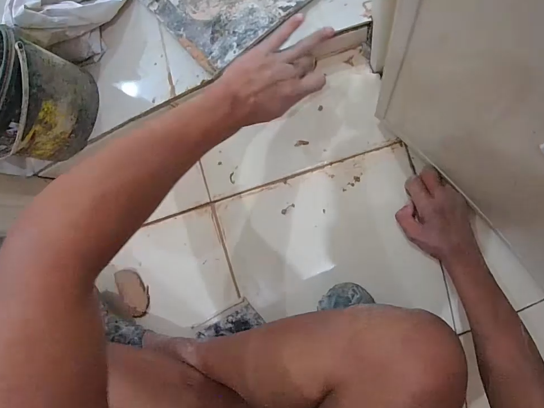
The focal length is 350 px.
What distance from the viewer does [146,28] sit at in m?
0.475

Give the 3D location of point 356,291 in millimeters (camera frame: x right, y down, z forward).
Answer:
(102, 107, 407)

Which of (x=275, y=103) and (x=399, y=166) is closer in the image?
(x=275, y=103)

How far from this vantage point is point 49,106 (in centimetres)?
38.8

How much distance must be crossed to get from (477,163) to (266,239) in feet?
1.056

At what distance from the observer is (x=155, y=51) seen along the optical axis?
473 millimetres

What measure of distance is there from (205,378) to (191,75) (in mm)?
416

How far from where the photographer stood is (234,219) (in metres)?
0.518

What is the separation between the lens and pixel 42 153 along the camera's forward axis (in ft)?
1.434

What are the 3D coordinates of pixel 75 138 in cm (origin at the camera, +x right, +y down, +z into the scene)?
(-30.1, -10.0, 46.3)

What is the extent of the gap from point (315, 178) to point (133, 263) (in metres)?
0.335

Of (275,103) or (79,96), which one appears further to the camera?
(79,96)

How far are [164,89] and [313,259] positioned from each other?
32.7 cm

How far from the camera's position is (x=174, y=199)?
542mm

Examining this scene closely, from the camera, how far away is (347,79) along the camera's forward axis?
0.474 meters

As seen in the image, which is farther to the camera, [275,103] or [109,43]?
[109,43]

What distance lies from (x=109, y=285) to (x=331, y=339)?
0.431m

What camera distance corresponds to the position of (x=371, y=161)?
0.474 metres

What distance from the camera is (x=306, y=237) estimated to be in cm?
49.5

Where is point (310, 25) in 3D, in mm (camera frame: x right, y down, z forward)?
(51, -240, 423)

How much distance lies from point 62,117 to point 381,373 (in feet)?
1.648
